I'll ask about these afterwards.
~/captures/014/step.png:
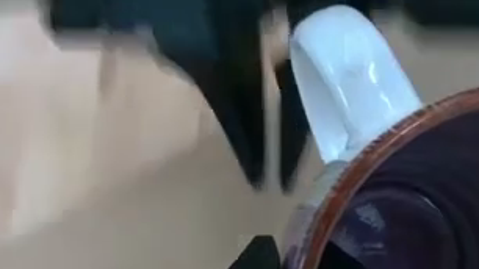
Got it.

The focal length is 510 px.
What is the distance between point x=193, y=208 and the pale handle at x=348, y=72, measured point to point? About 18 cm.
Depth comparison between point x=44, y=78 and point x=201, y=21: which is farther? Point x=44, y=78.
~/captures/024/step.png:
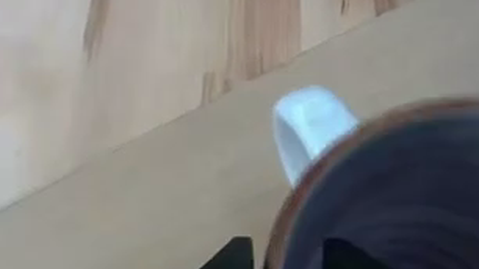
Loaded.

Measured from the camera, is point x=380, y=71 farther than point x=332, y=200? Yes.
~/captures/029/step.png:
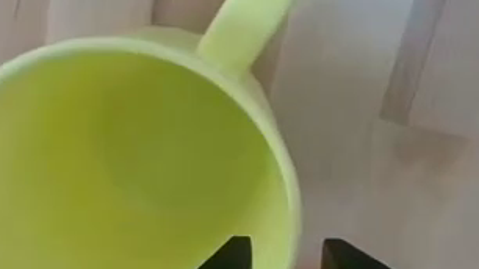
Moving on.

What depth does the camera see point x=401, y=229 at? About 22 cm.
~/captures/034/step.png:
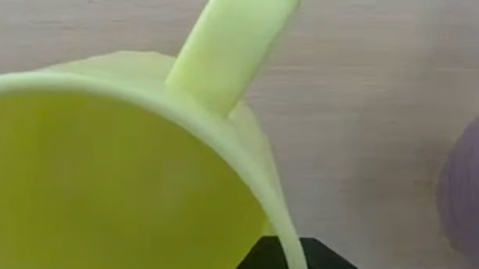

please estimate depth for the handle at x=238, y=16 About 9 cm.
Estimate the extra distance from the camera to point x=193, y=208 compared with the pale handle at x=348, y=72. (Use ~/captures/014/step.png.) About 17 cm.
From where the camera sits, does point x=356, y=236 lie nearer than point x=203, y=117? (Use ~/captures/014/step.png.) Yes.
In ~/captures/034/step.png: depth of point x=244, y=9 About 9 cm.
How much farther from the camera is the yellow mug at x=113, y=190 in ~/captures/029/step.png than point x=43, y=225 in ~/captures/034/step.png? 6 cm.
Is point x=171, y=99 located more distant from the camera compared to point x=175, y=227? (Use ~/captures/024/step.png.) Yes.
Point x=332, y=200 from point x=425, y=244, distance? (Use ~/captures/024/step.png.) About 4 cm.
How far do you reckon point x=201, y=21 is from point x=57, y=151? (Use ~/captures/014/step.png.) About 21 cm.
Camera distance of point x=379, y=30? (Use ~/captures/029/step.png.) About 20 cm.
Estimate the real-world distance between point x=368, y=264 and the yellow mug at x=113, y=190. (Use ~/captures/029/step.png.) About 14 cm.
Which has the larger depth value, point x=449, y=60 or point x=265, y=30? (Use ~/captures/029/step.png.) Point x=449, y=60.
